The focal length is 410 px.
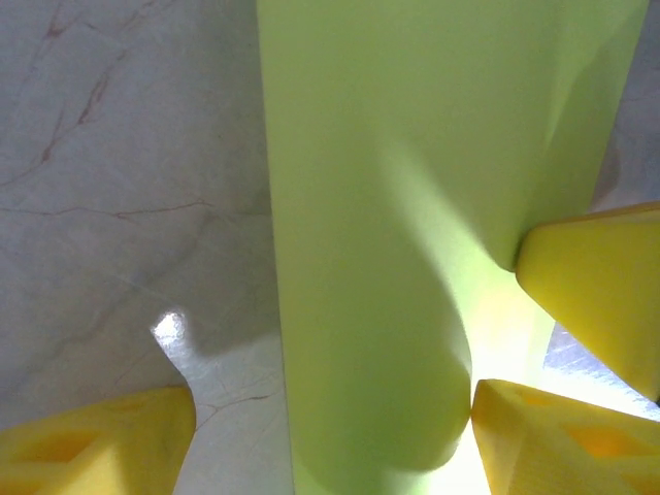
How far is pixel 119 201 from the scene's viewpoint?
7.1cm

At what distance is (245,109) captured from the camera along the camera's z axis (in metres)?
0.072

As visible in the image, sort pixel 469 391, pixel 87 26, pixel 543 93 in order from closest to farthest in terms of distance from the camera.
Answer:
pixel 87 26
pixel 543 93
pixel 469 391

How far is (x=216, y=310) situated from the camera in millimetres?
86

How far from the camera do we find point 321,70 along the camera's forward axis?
72 millimetres

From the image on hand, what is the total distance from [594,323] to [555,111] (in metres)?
0.047

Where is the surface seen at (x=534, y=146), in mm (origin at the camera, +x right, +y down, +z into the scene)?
(48, -23, 93)

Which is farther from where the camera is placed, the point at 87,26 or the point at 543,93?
the point at 543,93

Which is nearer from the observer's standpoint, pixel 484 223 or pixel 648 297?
pixel 648 297

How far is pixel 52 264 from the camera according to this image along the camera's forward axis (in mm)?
72

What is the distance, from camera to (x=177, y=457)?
0.090 metres

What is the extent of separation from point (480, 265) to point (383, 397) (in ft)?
0.134

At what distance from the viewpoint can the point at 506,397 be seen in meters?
0.078

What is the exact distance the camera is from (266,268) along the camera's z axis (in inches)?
3.36

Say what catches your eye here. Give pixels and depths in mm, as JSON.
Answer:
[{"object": "table", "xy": [103, 206], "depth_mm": 71}]

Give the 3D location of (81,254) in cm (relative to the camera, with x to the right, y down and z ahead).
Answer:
(-4.4, 0.1, 7.3)

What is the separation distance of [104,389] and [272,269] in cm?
4.4
